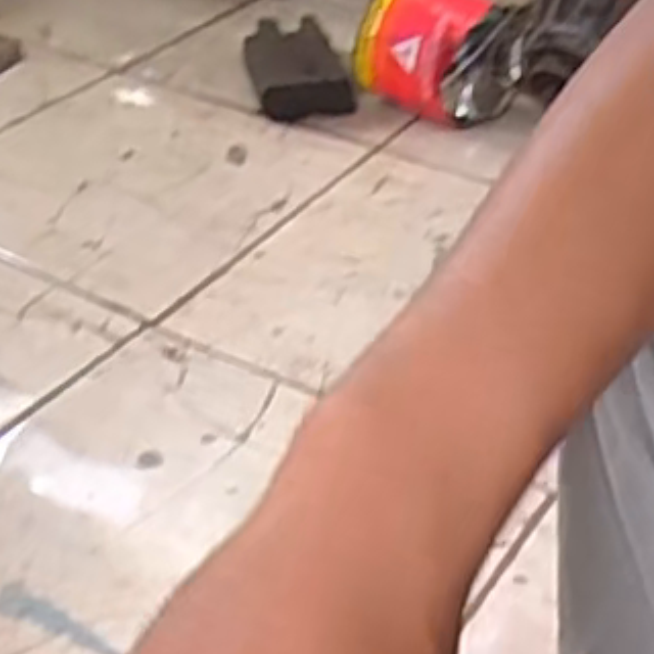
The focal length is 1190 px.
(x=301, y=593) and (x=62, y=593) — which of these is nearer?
(x=301, y=593)

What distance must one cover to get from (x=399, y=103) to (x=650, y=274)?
3.718 ft

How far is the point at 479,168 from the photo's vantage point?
1355 mm

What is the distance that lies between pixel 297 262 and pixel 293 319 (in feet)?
0.337

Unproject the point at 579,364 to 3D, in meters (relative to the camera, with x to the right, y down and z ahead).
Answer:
(0.061, 0.009, 0.290)

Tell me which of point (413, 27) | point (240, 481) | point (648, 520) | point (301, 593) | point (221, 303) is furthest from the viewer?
point (413, 27)

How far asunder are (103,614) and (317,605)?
0.596 metres

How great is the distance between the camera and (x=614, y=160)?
30.8cm

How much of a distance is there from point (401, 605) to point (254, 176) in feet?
3.498

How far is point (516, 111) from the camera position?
4.792 ft

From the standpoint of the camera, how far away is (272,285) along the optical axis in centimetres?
114.9

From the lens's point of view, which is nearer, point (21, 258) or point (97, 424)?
point (97, 424)

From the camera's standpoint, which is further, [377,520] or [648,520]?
[648,520]

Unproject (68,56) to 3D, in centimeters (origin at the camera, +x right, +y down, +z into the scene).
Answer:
(-35.1, -36.7, 157.8)

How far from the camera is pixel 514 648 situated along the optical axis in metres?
0.777

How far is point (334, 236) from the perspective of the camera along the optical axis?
4.027ft

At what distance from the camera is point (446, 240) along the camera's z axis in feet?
4.063

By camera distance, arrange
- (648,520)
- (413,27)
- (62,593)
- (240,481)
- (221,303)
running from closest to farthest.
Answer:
1. (648,520)
2. (62,593)
3. (240,481)
4. (221,303)
5. (413,27)

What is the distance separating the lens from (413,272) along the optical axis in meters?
1.191

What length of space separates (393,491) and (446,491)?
1.3 cm

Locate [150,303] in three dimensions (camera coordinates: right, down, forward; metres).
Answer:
(-0.170, -0.023, 1.137)

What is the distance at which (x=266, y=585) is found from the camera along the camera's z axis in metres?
0.274

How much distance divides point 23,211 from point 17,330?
198mm
